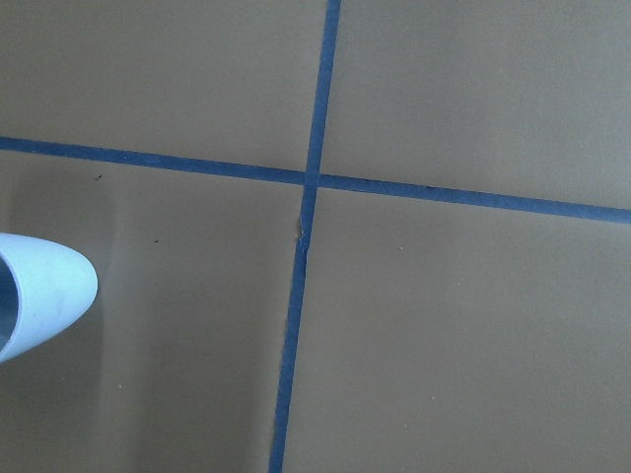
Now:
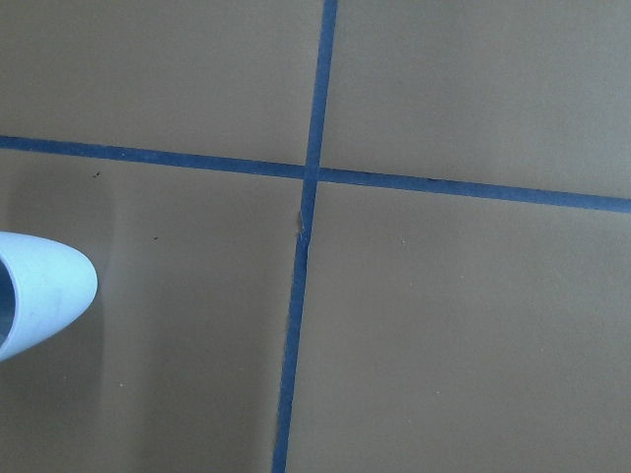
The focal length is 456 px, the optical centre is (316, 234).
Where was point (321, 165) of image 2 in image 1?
[321, 171]
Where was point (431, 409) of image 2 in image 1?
[426, 414]
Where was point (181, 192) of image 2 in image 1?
[182, 196]
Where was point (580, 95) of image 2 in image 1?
[576, 106]
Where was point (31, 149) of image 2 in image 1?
[33, 151]
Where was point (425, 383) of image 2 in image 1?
[421, 388]
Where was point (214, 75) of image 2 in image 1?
[216, 81]
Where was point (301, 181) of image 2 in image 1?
[301, 187]
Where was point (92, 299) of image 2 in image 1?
[92, 300]
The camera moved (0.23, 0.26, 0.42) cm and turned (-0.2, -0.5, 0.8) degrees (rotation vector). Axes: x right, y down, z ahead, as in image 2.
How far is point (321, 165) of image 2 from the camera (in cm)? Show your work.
Same point in image 1: (321, 171)
Lens distortion: small
Corrected for the turn = (321, 171) rotated by (0.2, 0.5, -0.8) degrees = (324, 169)
Parallax in y = 169 - 165 = 4 px, too small to triangulate
Depth by eye ≈ 33.8 cm
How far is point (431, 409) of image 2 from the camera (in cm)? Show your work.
Same point in image 1: (426, 414)
Lens distortion: small
Corrected for the turn = (426, 414) rotated by (0.2, 0.5, -0.8) degrees = (433, 411)
Parallax in x = 433 - 431 = 2 px, too small to triangulate
Depth by eye ≈ 33.6 cm
